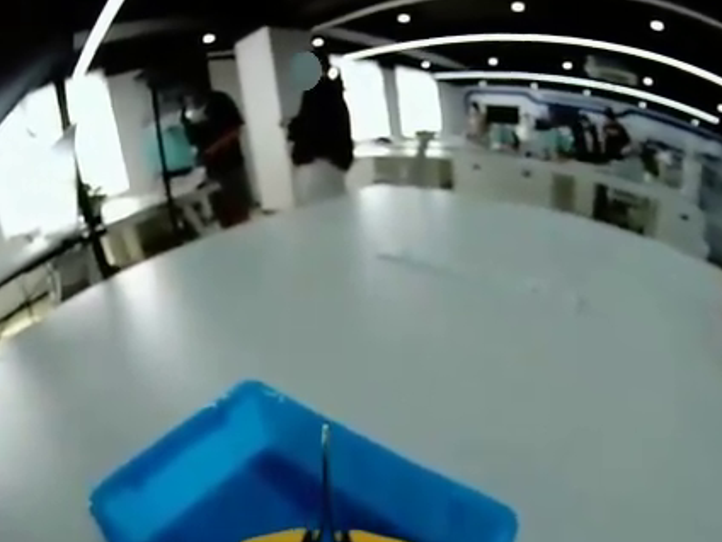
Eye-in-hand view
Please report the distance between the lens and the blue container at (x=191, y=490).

Approx. 161 mm

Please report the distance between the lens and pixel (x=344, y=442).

Approx. 157 mm

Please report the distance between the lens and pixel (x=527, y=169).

Approx. 2164 mm

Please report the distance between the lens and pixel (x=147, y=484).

Approx. 140 mm

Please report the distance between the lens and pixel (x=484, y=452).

Approx. 202 mm

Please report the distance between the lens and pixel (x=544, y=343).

Approx. 313 mm

